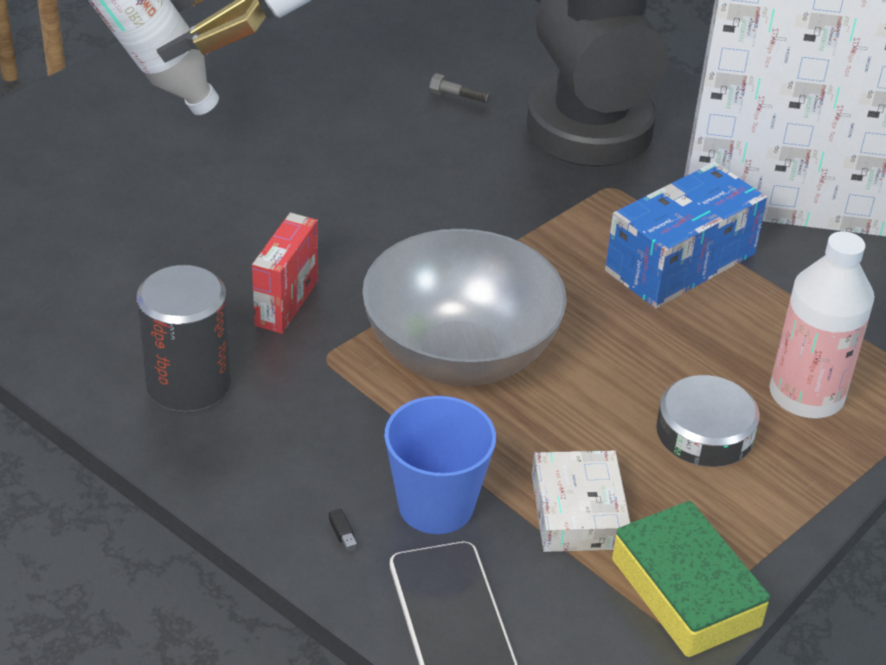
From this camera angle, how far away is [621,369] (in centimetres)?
149.6

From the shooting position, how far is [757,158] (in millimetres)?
1620

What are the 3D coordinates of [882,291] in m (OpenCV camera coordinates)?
(0.425, -0.040, 1.596)

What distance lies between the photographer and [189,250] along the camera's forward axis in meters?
1.596

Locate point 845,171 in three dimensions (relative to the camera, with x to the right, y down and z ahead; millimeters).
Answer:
(393, -157, 1616)

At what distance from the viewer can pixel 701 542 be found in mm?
1297

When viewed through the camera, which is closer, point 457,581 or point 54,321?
point 457,581

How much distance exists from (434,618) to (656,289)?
433 mm

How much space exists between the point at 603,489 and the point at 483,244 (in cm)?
29.1

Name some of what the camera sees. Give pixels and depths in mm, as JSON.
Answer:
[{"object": "bottle", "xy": [152, 33], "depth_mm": 1501}, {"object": "bolt", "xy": [456, 89], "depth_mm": 1800}]

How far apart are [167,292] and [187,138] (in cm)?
39.2

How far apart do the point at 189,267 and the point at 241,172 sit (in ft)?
1.004

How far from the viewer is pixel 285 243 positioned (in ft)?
4.894

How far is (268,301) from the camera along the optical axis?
4.896 ft

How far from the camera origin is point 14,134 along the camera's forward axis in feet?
5.657

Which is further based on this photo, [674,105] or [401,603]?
[674,105]

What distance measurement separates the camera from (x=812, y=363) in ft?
4.656

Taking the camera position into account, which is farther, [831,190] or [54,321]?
[831,190]
